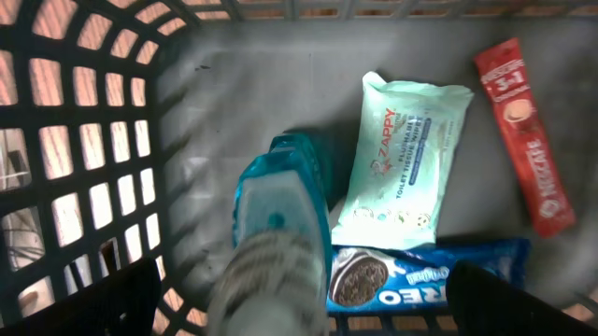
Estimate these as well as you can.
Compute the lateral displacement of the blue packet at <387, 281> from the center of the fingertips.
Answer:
Right: 6.7 cm
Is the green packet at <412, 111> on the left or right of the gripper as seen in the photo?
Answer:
Right
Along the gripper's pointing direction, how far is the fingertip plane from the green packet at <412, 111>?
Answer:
Approx. 13.3 cm
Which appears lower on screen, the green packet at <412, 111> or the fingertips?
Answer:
The fingertips
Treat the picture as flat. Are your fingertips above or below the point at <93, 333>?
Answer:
Above
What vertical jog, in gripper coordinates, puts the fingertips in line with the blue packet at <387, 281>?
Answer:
Down: 10.9 cm
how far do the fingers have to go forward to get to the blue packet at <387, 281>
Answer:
Approx. 10.1 cm
